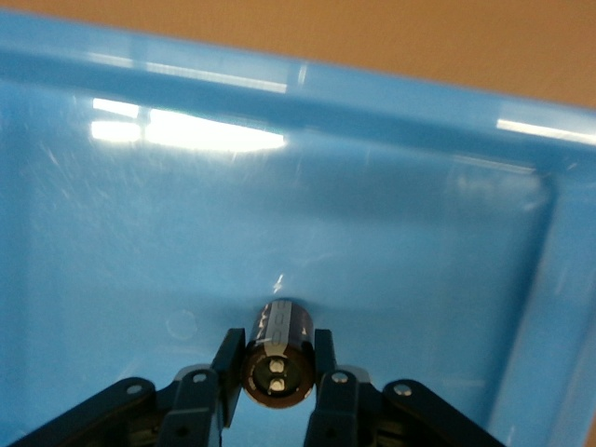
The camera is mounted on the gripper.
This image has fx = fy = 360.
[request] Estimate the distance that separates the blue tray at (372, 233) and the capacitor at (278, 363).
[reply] 7.7cm
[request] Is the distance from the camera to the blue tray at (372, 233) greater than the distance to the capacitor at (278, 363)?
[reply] yes
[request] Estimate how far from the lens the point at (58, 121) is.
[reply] 17.2cm
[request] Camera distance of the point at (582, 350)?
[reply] 16.0cm
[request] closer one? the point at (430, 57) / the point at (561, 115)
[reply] the point at (561, 115)
